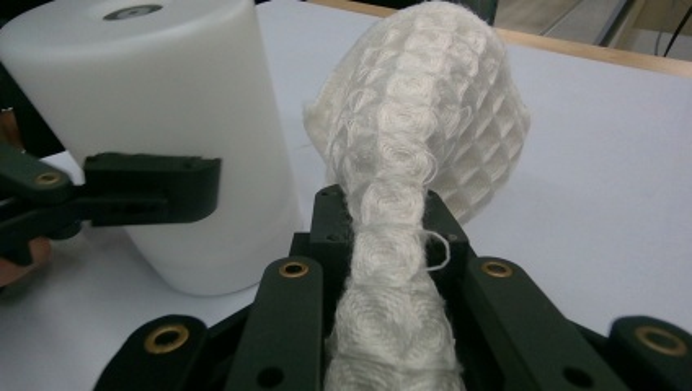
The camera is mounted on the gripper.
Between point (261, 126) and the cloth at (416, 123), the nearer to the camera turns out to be the cloth at (416, 123).
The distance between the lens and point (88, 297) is 18.3 centimetres.
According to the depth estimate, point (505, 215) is 20.1 centimetres from the camera.
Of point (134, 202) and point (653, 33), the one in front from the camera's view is point (134, 202).
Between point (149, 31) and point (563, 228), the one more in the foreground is point (149, 31).
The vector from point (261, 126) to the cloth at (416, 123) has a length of 8.3 centimetres.
